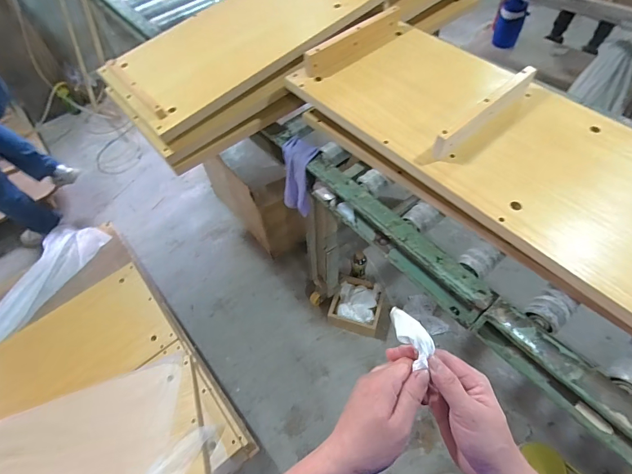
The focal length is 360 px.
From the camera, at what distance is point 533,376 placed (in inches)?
26.15

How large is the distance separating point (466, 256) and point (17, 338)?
1.460 m

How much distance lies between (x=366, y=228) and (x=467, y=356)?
2.506 ft

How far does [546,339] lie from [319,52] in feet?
2.464

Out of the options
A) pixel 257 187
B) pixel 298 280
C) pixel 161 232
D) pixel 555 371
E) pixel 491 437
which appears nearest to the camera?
pixel 491 437

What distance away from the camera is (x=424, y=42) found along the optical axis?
0.921m

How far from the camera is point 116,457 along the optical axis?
100.3 cm

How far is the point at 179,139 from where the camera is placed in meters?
0.862

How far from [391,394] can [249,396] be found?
1112 millimetres

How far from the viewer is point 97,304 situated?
1285mm

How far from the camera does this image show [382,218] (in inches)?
30.69

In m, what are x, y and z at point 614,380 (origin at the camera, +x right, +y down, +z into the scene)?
(0.482, 0.232, 0.579)

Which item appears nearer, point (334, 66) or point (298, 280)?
point (334, 66)

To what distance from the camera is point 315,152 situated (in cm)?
91.3

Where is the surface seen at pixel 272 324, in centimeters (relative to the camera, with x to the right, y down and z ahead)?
(-17.2, 35.0, 142.8)

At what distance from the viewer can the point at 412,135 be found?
752 millimetres

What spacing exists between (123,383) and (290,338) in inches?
22.75

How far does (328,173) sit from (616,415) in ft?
2.225

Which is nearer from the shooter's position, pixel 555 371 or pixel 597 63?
pixel 555 371

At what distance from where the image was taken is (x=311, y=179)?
95.4 cm

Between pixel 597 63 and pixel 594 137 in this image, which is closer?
pixel 594 137

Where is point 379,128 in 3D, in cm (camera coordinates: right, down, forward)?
(13.6, -23.2, 76.1)

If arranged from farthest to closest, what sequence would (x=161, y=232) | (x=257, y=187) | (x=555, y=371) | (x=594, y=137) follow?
(x=161, y=232) → (x=257, y=187) → (x=594, y=137) → (x=555, y=371)
